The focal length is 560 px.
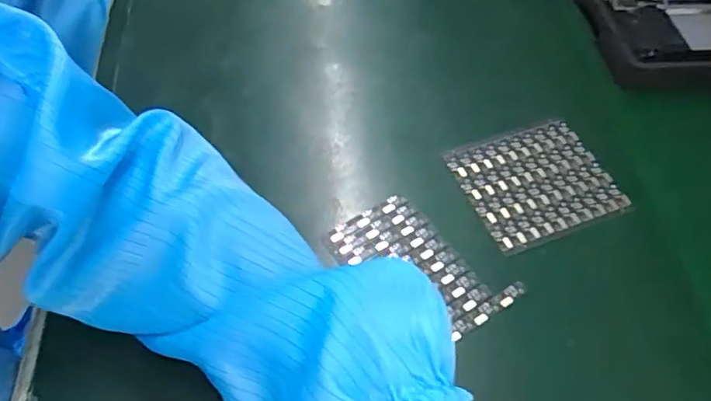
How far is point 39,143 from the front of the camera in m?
0.24

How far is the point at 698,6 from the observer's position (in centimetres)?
47.8

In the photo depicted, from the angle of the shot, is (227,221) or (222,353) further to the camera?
(227,221)

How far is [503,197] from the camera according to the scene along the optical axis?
0.37 metres

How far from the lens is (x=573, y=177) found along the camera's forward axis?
1.248 ft

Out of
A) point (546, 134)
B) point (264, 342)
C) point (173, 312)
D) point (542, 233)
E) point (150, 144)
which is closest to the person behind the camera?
point (264, 342)

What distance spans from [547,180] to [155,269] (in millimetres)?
255

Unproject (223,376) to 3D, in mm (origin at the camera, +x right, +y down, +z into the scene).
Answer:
(-57, 76, 244)

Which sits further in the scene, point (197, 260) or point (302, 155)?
point (302, 155)

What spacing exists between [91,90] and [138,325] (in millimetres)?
118

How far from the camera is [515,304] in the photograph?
32.6 centimetres

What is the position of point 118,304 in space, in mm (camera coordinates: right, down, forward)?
(-113, 49, 268)

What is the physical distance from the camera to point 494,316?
32.3cm

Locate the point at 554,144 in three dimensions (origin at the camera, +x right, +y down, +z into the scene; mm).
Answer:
(140, -39, 394)

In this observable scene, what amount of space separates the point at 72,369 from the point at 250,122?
19.7 cm

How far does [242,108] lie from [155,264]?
0.18m

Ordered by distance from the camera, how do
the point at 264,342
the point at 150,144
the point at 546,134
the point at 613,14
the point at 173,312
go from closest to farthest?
the point at 264,342
the point at 173,312
the point at 150,144
the point at 546,134
the point at 613,14

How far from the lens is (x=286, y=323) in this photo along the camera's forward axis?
22.9cm

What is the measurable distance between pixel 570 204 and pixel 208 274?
0.24m

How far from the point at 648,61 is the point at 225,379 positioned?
1.270ft

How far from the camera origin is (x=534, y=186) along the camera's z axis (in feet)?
1.23

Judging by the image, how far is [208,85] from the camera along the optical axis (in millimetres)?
414

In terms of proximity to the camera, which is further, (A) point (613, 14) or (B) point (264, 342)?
(A) point (613, 14)
